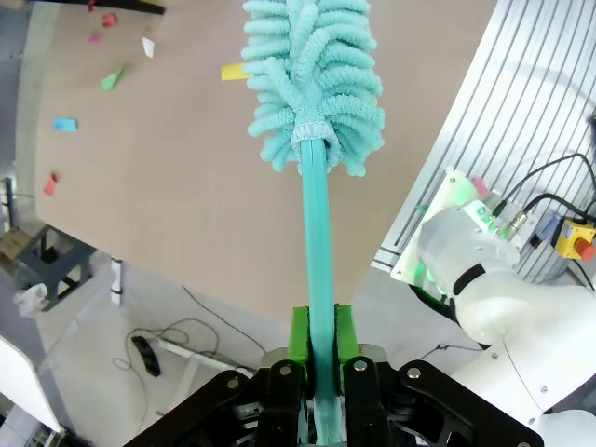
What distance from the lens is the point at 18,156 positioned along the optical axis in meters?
1.404

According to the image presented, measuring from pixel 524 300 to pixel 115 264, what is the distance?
5.763 ft

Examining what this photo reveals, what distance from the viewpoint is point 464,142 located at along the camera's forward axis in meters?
0.536

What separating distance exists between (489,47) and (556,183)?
11.93 inches

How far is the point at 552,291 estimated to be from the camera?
31.6cm

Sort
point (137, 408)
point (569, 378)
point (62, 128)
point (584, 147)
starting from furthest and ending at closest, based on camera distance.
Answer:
point (137, 408), point (584, 147), point (62, 128), point (569, 378)

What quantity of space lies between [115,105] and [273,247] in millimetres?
314

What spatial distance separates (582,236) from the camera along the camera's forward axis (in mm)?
523

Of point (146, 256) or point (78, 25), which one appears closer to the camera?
point (78, 25)

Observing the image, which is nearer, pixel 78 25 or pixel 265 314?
pixel 78 25

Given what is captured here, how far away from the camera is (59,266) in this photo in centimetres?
134.8

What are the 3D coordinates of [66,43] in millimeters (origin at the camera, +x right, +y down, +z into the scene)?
(-359, -284, 369)

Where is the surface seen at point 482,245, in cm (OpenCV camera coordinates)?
(28.2, 2.5, 47.7)

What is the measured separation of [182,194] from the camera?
46.7 cm

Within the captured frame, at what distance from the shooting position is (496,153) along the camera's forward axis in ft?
1.755

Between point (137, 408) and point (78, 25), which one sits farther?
point (137, 408)

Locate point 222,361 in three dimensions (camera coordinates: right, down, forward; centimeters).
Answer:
(-46.8, 77.8, 185.5)

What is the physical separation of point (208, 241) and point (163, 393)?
2155mm

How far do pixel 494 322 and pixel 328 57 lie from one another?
1.287ft

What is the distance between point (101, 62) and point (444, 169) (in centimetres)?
58.3

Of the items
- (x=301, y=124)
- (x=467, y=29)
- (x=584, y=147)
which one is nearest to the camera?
(x=301, y=124)

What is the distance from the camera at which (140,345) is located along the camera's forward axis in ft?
6.067

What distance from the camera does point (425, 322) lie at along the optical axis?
64.00 inches
